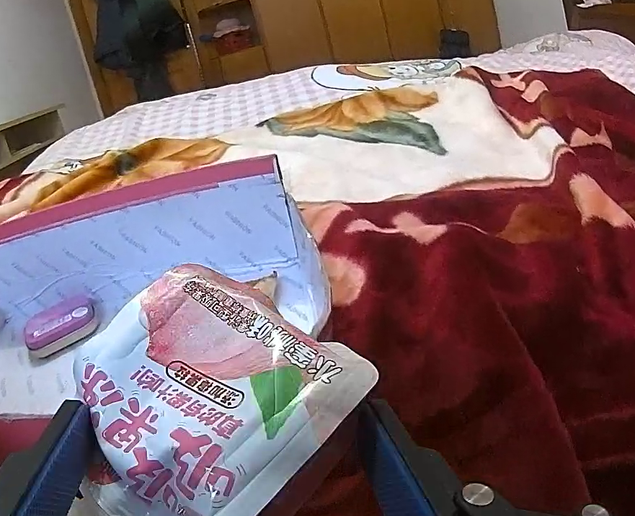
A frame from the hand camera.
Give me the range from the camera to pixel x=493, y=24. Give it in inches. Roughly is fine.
102 inches.
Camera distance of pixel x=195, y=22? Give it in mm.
2942 millimetres.
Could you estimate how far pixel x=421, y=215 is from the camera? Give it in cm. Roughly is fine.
36 centimetres.
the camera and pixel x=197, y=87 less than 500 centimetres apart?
Yes.
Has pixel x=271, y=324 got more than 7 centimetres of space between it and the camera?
Yes.
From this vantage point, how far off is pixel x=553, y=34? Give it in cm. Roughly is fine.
126 centimetres.
